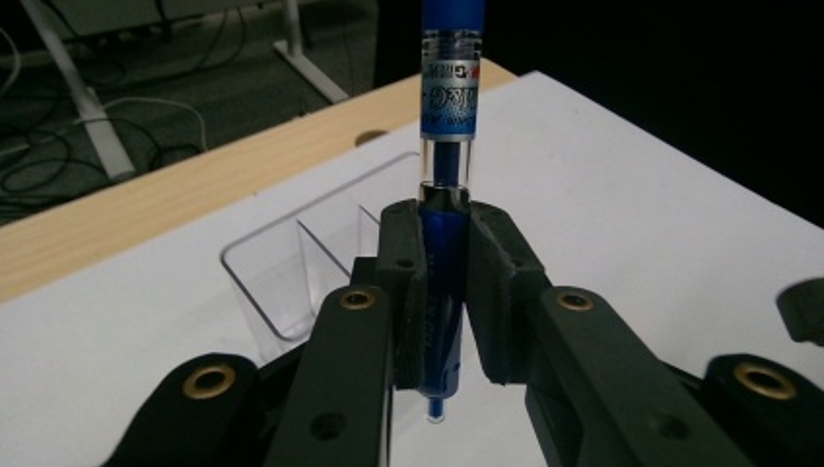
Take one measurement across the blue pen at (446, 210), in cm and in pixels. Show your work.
Physical size ≈ 1.3 cm
Edge pixels: (418, 210), (468, 211)
Apparent size = √((468 − 418)² + (211 − 210)²) = 50 px
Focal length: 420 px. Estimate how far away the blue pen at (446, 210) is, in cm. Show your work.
Depth = focal length × physical size / apparent size = 420 × 1.3 / 50 = 10.9 cm
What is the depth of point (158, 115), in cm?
140.6
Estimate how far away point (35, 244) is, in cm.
33.6
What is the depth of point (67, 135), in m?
1.29
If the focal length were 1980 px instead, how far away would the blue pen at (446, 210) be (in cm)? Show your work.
Depth = focal length × physical size / apparent size = 1980 × 1.3 / 50 = 51.5 cm
